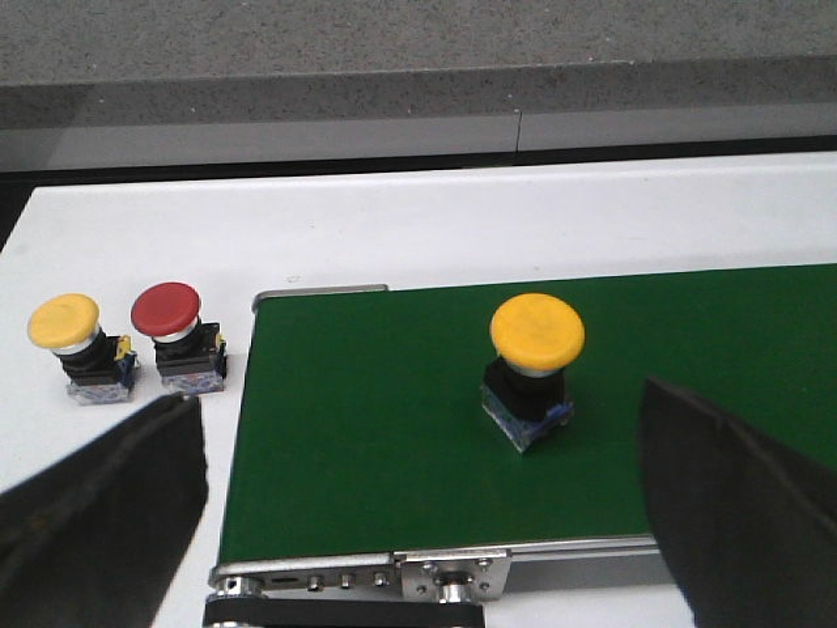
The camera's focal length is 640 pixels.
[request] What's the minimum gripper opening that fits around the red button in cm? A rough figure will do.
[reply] about 4 centimeters
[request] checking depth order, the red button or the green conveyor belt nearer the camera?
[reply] the green conveyor belt
